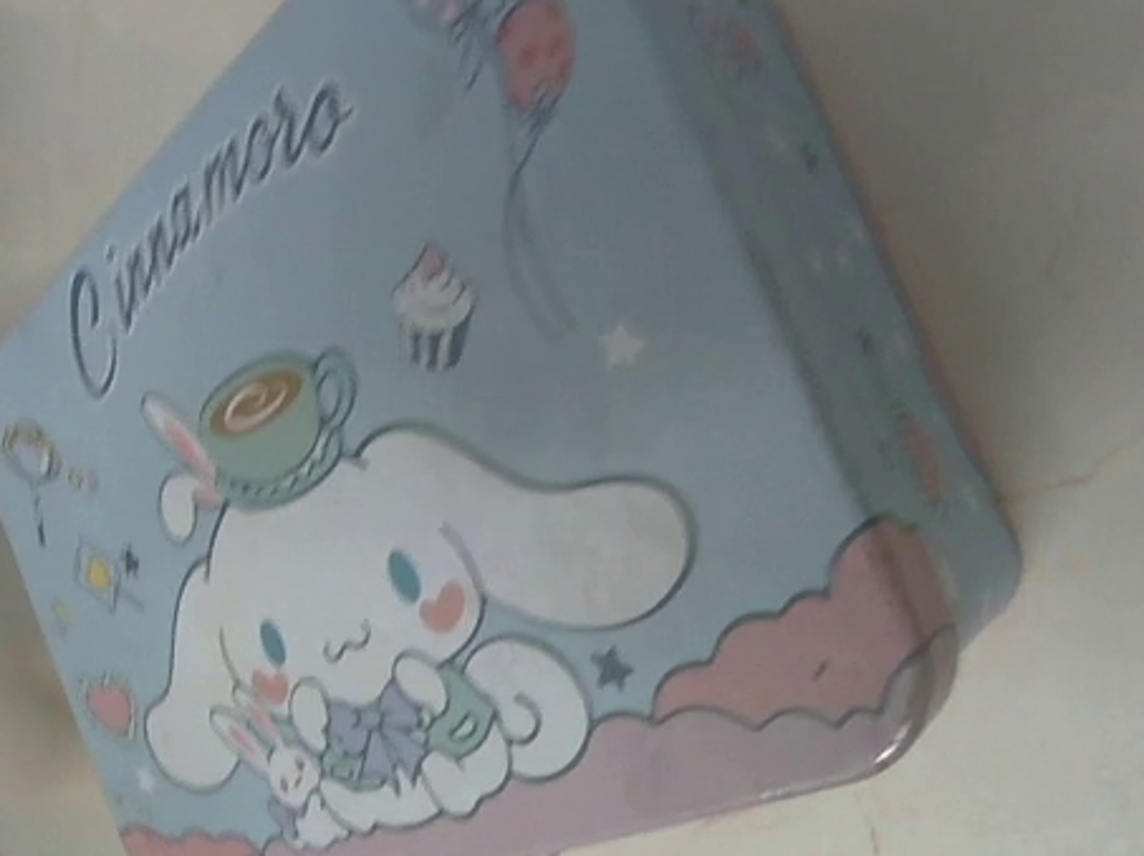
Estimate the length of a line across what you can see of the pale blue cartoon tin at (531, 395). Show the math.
True span ≈ 18.1 cm
Opposite edges: (27, 588), (884, 261)
Span in the image = √((884 - 27)² + (588 - 261)²) = 917 px
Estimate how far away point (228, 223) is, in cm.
15.7
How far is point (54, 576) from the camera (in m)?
0.21
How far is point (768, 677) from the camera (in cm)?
11.8
